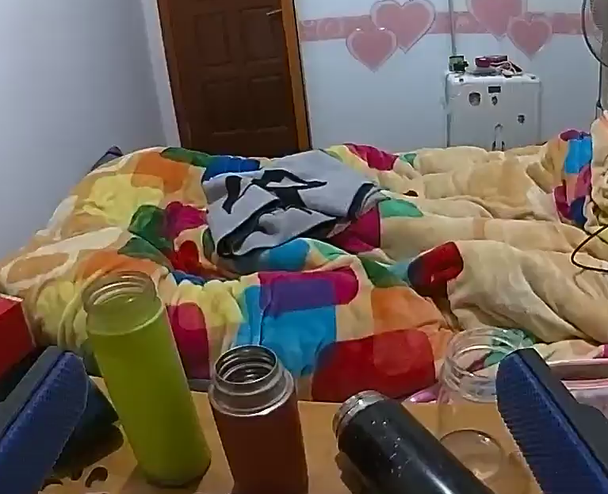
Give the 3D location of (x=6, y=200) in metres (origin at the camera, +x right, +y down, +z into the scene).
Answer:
(-1.111, -0.162, 1.592)

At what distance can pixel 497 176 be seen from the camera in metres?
1.025

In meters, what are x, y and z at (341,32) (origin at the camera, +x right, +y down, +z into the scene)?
(0.171, -0.947, 2.024)

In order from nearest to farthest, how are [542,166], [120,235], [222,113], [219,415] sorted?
1. [219,415]
2. [120,235]
3. [542,166]
4. [222,113]

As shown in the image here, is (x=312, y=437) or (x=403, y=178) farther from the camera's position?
(x=403, y=178)

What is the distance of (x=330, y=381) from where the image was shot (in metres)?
0.615

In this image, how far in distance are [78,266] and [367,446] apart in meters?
0.585

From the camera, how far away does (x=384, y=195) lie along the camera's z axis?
92.1cm

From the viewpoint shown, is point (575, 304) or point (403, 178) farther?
point (403, 178)

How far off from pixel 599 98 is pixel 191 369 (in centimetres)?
201.6

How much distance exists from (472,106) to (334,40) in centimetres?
74.4

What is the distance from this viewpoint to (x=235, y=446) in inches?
12.50

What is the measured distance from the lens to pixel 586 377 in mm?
488

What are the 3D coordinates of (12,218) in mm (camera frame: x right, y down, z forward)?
(-1103, -95, 1624)

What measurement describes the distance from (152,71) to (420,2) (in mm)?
1679

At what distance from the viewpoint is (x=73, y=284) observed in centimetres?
70.1

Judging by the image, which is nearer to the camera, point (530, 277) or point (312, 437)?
point (312, 437)

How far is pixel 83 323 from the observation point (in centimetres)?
67.1

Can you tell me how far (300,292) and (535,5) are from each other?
1.870 meters

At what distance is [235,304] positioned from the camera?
67.2 cm

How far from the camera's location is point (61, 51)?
1.880 metres

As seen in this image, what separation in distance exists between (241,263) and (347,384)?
33.4 centimetres

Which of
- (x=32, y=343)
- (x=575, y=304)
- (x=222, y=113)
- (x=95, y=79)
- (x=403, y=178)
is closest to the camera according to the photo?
(x=575, y=304)
